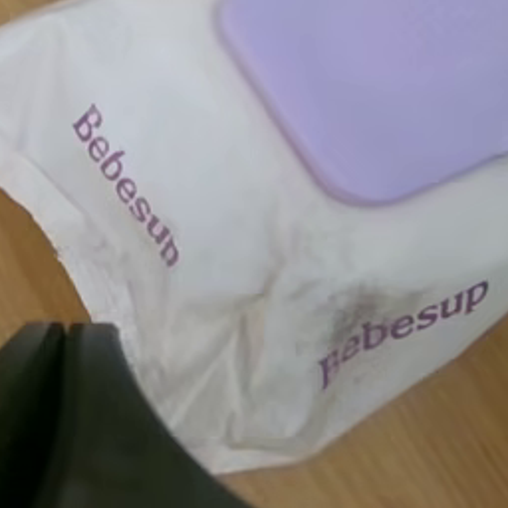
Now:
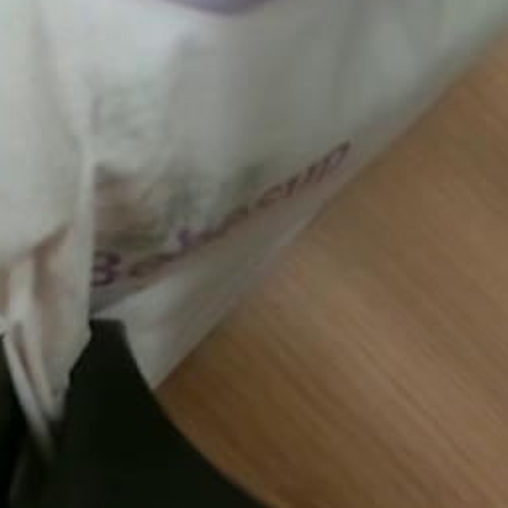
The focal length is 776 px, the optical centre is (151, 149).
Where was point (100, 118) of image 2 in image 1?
[304, 250]
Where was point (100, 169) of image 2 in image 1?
[299, 276]
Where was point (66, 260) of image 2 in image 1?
[271, 320]
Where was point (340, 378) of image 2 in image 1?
[443, 440]
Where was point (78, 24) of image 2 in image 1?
[302, 197]
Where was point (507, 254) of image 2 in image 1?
out of view
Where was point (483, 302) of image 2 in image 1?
out of view
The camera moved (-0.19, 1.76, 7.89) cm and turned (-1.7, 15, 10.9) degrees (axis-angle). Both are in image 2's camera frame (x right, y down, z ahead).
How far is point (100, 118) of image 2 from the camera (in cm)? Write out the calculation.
Match in image 1: (304, 250)
Lens distortion: small
Corrected for the turn = (304, 250) rotated by (1.7, -15, -10.9) degrees = (114, 214)
Disparity in y = 214 - 118 = 96 px
Pixels from centre = 214 - 149 = 65 px
Depth = (focal length * move down - pixels from centre * move ahead) / disparity = (776 * 1.76 - 65 * 7.89) / 96 = (1365.76 - 512.85) / 96 = 852.91 / 96 = 8.9 cm
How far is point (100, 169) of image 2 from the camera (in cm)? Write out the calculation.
Match in image 1: (299, 276)
Lens distortion: small
Corrected for the turn = (299, 276) rotated by (1.7, -15, -10.9) degrees = (114, 240)
Disparity in y = 240 - 169 = 71 px
Pixels from centre = 240 - 149 = 91 px
Depth = (focal length * move down - pixels from centre * move ahead) / disparity = (776 * 1.76 - 91 * 7.89) / 71 = (1365.76 - 717.99) / 71 = 647.77 / 71 = 9.1 cm
